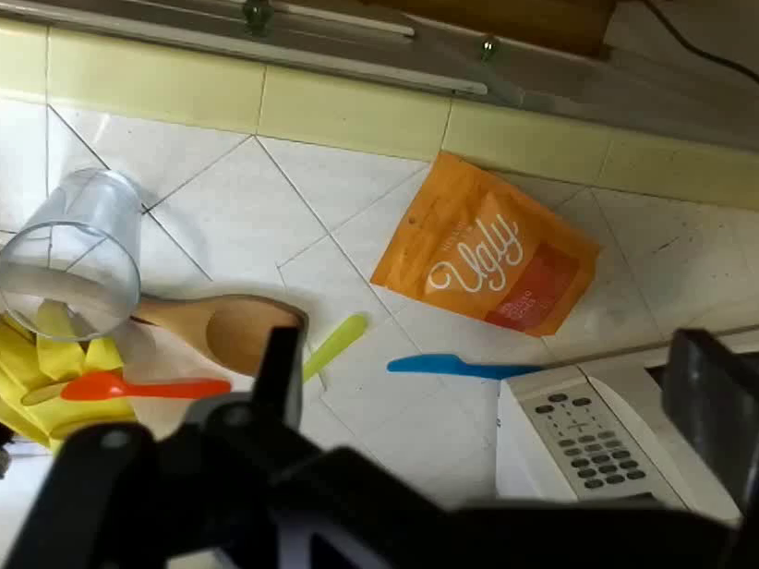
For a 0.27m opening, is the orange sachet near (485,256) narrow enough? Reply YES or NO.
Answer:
YES
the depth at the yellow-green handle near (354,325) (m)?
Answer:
0.639m
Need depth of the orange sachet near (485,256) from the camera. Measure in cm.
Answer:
60.5cm
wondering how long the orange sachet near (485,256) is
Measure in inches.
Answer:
6.9in
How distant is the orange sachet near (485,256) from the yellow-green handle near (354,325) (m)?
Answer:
0.138m
